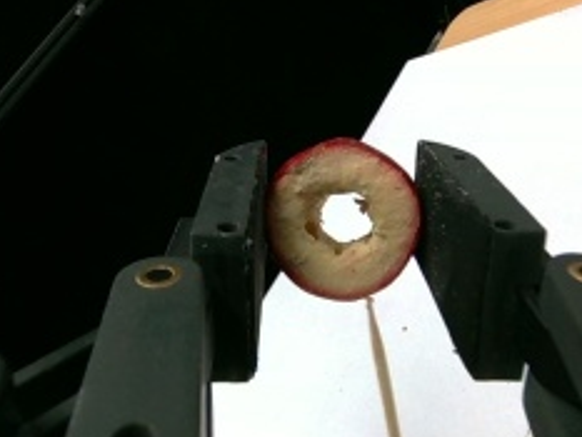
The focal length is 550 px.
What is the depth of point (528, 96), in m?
0.404
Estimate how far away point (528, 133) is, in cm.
37.7
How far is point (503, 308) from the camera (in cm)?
7.0
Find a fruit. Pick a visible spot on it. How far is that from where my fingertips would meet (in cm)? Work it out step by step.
Where the fingertips would meet: at (336, 183), depth: about 11.2 cm
Fruit: at (340, 270), depth: about 8.2 cm
Ahead = object depth - fingertip depth = 8.2 - 11.2 = -3.0 cm
Right of the fingertips: about -0.2 cm
Down from the fingertips: about 1.1 cm
Distance = sqrt(ahead^2 + right^2 + down^2) = sqrt((-3.0)^2 + (-0.2)^2 + 1.1^2) = 3.2 cm
